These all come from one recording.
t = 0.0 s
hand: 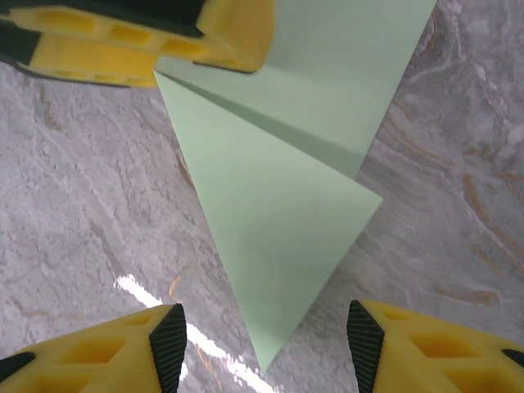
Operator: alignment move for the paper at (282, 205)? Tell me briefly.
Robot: Approximately 0.3 inches to the right and 0.3 inches up.
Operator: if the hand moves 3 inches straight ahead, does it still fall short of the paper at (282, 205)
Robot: no
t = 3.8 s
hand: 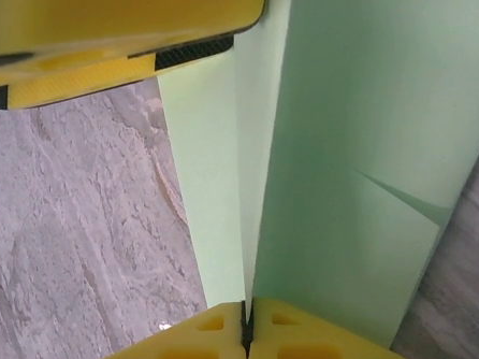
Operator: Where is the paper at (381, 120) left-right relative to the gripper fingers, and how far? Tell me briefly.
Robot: I'd say 1.0 inches to the right.
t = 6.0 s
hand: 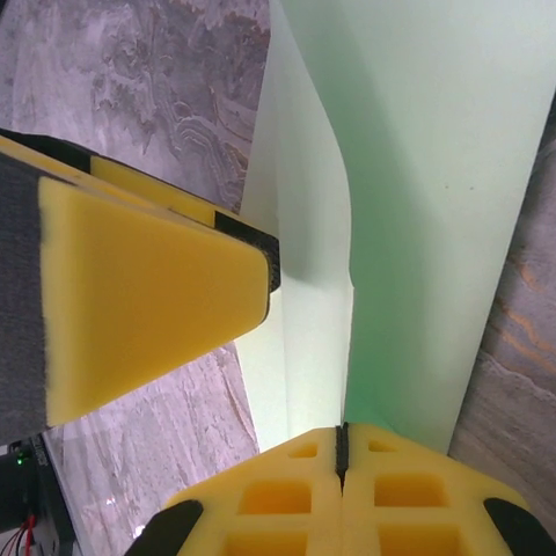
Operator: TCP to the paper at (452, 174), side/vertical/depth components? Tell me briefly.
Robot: Travel 0.8 inches to the right, 2.1 inches up and 0.7 inches forward.
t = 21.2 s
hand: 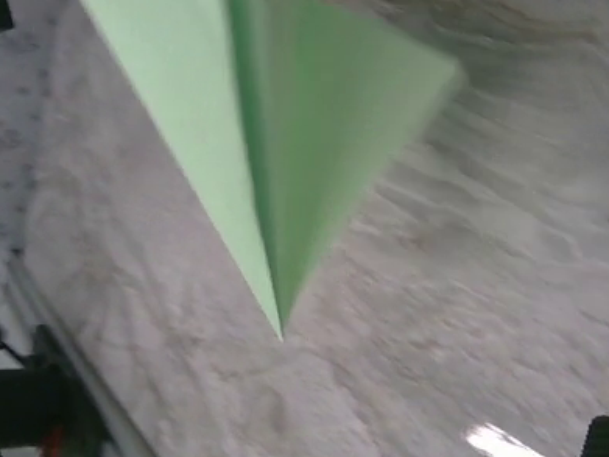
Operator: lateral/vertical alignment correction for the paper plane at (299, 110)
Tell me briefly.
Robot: Correction is 0.1 inches to the right and 1.0 inches up.
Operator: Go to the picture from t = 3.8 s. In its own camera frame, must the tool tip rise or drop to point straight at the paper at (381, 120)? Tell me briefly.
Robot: Needs to go up.
